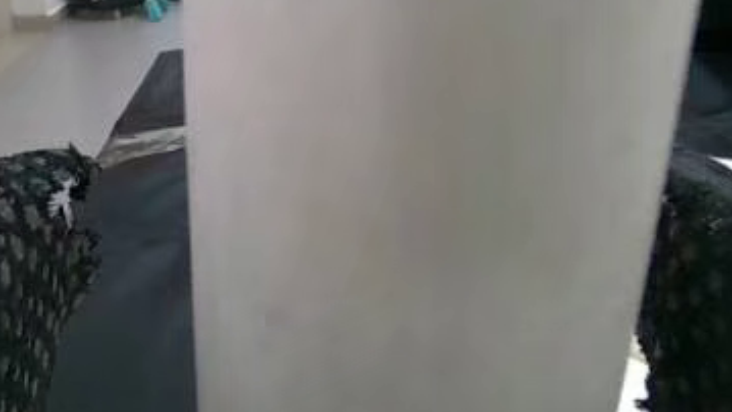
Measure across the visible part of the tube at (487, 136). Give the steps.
True size ≈ 3.8 cm
Edge pixels: (190, 136), (671, 136)
Apparent size = 671 − 190 = 481 px
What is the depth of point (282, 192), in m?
0.063
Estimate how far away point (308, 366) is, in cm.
6.7
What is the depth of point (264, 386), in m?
0.070
